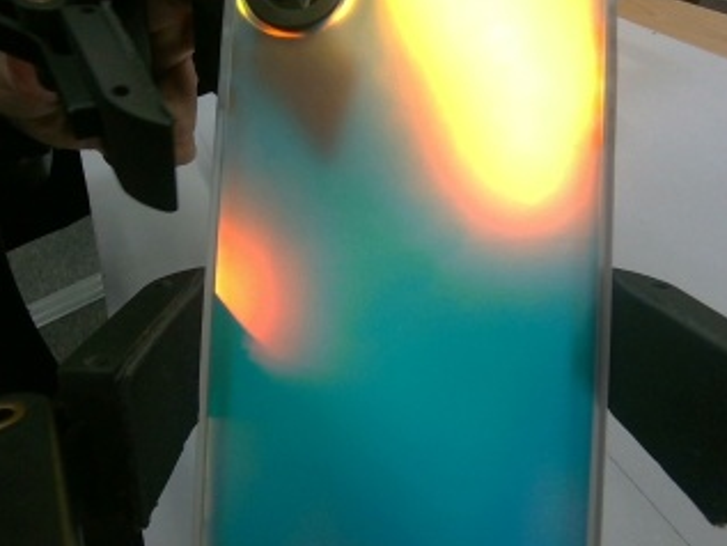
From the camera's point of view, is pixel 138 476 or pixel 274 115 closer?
pixel 138 476

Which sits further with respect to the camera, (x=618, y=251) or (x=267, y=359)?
(x=618, y=251)

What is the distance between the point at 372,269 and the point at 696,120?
0.38 meters

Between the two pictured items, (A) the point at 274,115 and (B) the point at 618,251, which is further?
(B) the point at 618,251

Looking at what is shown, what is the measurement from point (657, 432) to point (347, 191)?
62 millimetres

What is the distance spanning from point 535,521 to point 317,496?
0.04 m

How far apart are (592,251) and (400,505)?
0.05 metres

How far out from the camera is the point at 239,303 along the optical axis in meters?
0.08

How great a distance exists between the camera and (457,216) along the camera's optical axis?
0.267 ft

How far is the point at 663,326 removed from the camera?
7.5 centimetres

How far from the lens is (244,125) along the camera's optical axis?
0.278 ft

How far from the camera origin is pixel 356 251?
0.08 m

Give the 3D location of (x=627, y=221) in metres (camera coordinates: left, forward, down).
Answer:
(-0.160, 0.305, -0.031)

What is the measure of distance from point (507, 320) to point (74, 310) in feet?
6.16

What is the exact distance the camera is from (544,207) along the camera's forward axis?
0.08 meters

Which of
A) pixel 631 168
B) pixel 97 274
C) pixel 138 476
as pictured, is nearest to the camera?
pixel 138 476

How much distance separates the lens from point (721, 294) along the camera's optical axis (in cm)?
26.2

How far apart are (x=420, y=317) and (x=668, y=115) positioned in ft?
1.23

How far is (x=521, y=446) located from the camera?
0.08m

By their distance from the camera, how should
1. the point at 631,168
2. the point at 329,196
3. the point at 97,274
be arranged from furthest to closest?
1. the point at 97,274
2. the point at 631,168
3. the point at 329,196

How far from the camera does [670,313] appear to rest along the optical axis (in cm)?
7.4

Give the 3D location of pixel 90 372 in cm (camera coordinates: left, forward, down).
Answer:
(3.2, 5.8, 1.2)

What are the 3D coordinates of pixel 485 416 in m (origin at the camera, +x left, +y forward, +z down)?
(-0.020, 0.081, 0.023)
